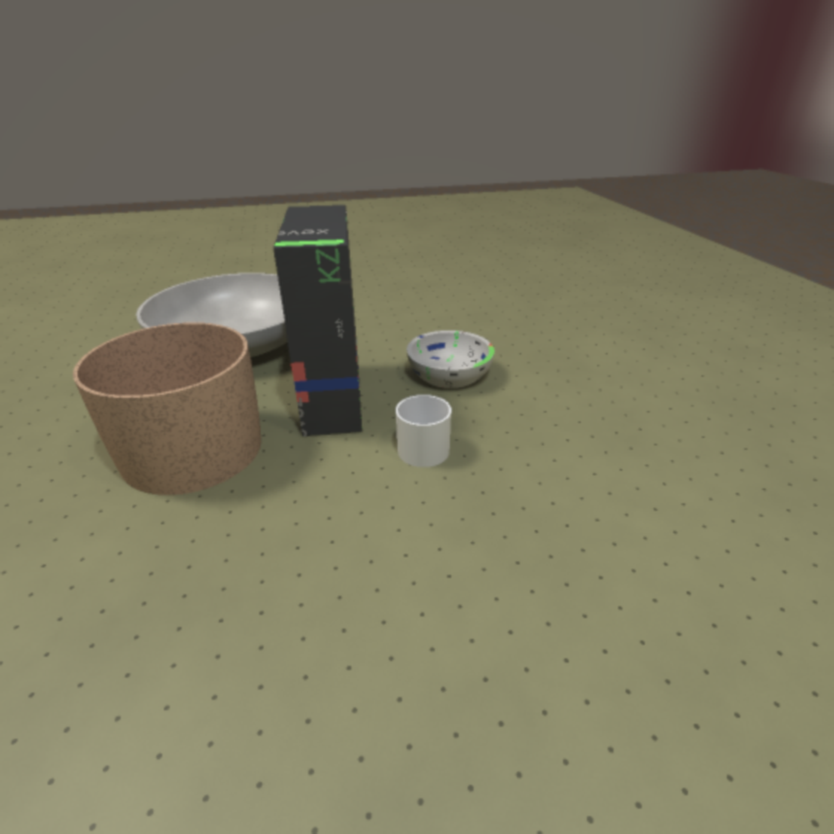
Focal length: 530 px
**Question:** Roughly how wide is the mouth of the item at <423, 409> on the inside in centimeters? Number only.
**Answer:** 2.9

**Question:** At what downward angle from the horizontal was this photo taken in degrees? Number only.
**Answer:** 34

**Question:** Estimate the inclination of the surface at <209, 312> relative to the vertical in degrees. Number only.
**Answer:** 55

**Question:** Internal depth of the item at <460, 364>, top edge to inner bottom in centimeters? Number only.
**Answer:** 1.6

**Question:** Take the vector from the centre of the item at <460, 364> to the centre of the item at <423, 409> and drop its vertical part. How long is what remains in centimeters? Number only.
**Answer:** 9.4

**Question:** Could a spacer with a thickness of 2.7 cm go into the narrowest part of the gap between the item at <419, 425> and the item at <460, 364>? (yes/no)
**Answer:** yes

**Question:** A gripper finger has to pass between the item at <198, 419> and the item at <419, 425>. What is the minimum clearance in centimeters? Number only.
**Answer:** 8.0

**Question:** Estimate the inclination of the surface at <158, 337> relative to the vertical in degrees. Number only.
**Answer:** 0

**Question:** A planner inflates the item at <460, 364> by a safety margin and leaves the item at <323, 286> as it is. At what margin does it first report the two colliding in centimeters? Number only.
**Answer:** 3.5

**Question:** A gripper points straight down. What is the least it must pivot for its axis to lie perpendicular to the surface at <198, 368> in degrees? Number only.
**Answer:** 88

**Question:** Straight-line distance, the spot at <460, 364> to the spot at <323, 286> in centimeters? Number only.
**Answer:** 14.5

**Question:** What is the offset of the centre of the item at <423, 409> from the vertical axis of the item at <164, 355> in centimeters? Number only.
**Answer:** 13.7

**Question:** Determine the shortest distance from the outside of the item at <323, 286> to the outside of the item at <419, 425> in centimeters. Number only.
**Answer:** 2.7

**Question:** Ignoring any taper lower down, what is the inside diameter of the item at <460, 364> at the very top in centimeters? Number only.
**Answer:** 5.5

